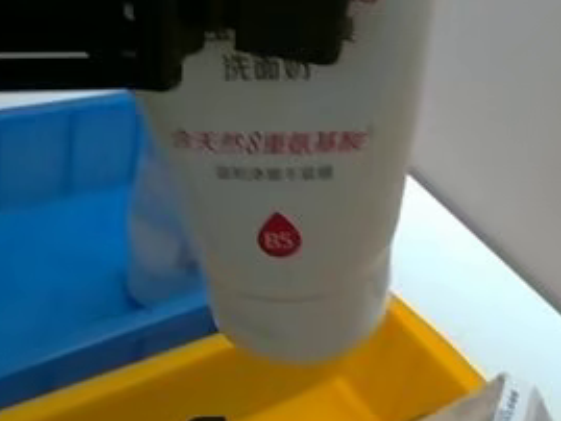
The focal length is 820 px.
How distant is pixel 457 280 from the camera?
564 millimetres

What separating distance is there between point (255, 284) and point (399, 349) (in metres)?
0.257

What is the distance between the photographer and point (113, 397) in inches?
13.69

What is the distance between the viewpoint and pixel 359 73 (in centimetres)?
14.6

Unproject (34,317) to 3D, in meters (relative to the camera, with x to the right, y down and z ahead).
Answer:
(-0.132, 0.059, 0.455)

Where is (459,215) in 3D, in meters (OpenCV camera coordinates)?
(0.138, 0.004, 0.625)

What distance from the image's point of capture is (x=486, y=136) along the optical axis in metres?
0.591

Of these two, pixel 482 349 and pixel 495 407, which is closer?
pixel 495 407

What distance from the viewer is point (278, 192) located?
16.2 centimetres

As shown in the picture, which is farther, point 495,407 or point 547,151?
point 547,151

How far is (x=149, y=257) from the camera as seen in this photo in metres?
0.448

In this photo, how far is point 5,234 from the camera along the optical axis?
1.622ft

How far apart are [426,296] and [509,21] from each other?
0.194 m

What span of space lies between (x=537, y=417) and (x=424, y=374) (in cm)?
8.4

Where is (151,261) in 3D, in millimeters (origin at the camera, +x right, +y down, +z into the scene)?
(-68, 28, 449)

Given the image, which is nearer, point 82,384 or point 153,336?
point 82,384

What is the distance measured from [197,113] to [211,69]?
0.40 inches

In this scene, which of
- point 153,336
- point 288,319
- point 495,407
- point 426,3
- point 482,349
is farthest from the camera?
point 482,349

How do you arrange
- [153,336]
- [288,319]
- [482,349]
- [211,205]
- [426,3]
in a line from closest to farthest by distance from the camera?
[426,3] < [211,205] < [288,319] < [153,336] < [482,349]

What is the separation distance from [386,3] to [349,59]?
1.1 centimetres

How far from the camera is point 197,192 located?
167mm

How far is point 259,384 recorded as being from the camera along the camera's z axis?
1.371 ft

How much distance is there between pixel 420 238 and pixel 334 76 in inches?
17.96
